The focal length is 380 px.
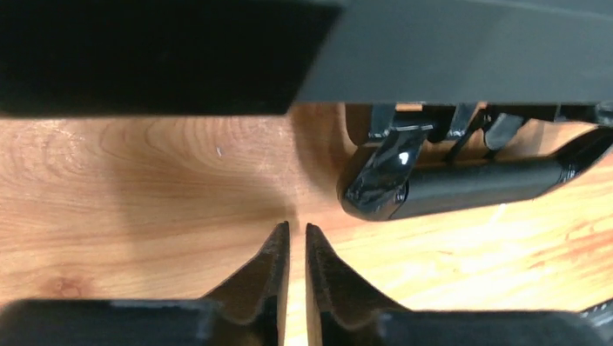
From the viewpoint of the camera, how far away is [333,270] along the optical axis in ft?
0.31

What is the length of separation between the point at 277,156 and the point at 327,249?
46mm

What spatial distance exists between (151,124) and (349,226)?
0.09 metres

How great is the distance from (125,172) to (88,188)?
1.2 centimetres

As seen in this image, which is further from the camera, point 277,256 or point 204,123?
point 204,123

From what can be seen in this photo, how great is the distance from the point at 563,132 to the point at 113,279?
0.756ft

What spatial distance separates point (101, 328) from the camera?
0.03 m

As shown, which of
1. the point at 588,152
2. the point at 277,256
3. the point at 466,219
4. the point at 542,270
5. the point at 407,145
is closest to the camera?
the point at 277,256

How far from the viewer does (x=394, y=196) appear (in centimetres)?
14.0

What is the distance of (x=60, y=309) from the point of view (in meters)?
0.03

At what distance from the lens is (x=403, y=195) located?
0.14 m

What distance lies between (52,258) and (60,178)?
2.9cm

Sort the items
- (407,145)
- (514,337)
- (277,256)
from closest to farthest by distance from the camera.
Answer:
1. (514,337)
2. (277,256)
3. (407,145)

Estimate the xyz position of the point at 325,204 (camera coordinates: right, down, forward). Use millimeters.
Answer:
(8, 14, 159)

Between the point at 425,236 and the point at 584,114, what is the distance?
3.32 inches

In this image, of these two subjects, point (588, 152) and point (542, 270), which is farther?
point (542, 270)

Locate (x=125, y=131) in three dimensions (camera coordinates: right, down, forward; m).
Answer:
(-0.058, -0.013, 0.120)

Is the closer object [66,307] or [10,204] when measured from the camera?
[66,307]

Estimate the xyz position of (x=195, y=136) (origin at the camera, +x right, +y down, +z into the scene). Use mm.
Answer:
(-38, -12, 129)

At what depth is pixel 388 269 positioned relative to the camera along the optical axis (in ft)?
0.61

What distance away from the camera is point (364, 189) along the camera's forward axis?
137 mm

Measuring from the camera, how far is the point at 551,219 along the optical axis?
22.9 cm

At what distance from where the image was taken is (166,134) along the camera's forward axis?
125 mm
